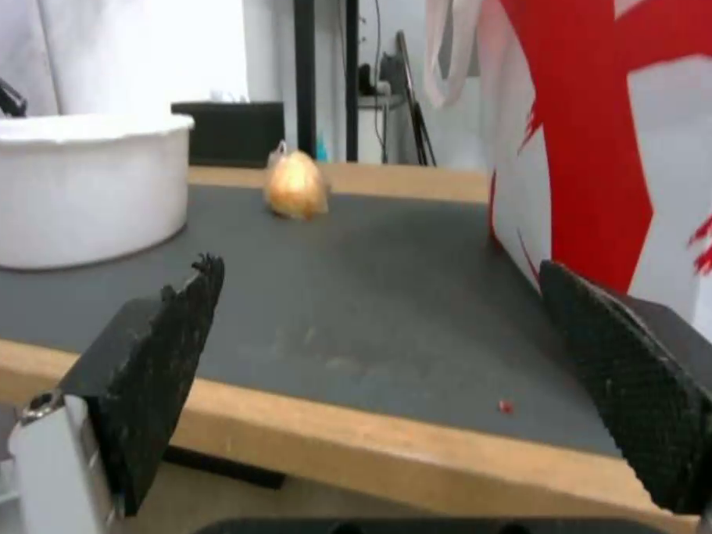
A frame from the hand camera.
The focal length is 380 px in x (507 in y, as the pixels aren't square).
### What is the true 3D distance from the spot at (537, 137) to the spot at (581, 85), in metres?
roughly 0.035 m

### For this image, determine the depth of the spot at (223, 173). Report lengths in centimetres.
Depth: 72.6 cm.

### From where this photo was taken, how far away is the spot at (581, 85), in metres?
Estimated at 0.194 m.

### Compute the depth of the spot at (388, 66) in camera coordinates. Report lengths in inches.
Estimated at 103.7 in.

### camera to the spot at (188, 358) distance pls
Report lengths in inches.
Looks like 3.8 in.

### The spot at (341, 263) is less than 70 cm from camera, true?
Yep

